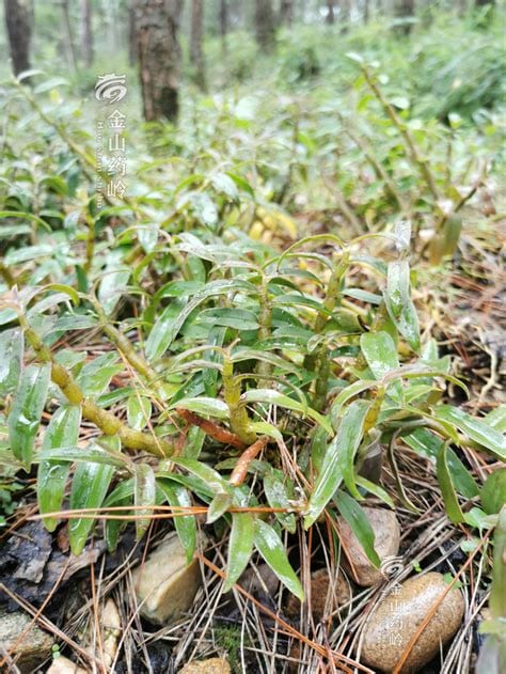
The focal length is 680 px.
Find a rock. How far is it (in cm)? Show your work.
Location: (167, 582)
Edges: (157, 624), (176, 535)
Size in the image = sqrt((176 - 157)^2 + (624 - 535)^2) = 91 px
Physical size ≈ 4.4 cm
Depth = focal length * physical size / size in the image = 680 * 4.4 / 91 = 32.9 cm
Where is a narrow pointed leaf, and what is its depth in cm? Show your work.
Location: (56, 468)
Edges: (46, 528), (67, 405)
Size in the image = sqrt((67 - 46)^2 + (528 - 405)^2) = 125 px
Physical size ≈ 5.7 cm
Depth = focal length * physical size / size in the image = 680 * 5.7 / 125 = 31.0 cm
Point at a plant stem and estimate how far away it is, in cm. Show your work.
Location: (92, 407)
Edges: (19, 324), (165, 457)
Size in the image = sqrt((165 - 19)^2 + (457 - 324)^2) = 197 px
Physical size ≈ 9.3 cm
Depth = focal length * physical size / size in the image = 680 * 9.3 / 197 = 32.1 cm
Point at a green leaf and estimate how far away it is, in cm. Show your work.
Location: (338, 460)
Edges: (307, 528), (364, 401)
Size in the image = sqrt((364 - 307)^2 + (528 - 401)^2) = 139 px
Physical size ≈ 6.1 cm
Depth = focal length * physical size / size in the image = 680 * 6.1 / 139 = 29.8 cm
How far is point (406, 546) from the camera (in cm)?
34.5
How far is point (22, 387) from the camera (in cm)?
29.2
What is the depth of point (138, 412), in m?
0.343
